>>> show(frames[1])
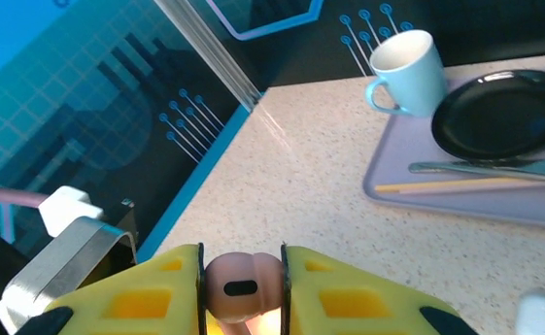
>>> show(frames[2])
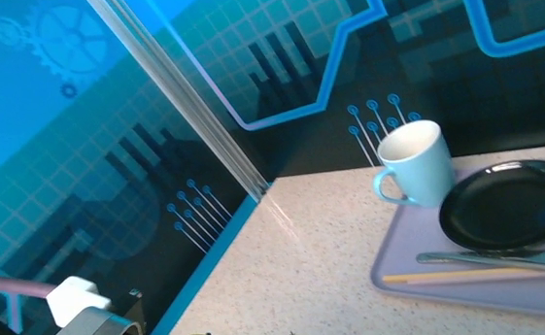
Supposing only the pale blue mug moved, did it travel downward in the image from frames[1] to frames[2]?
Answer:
yes
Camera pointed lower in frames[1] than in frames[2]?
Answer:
yes
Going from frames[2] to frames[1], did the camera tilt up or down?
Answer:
down
